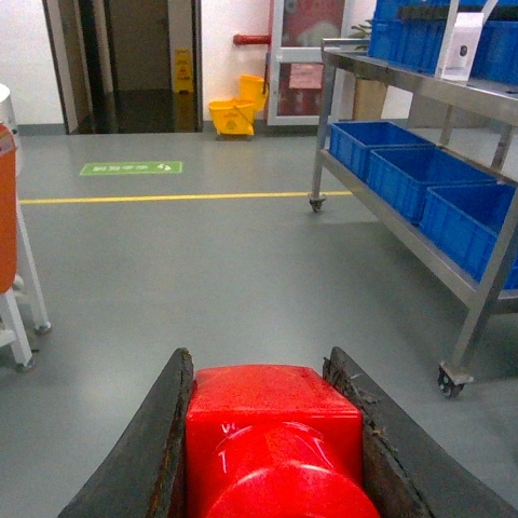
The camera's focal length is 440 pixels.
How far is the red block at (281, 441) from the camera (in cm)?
7.0
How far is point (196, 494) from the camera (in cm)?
7.5
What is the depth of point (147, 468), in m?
0.06
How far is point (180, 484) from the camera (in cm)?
6.1
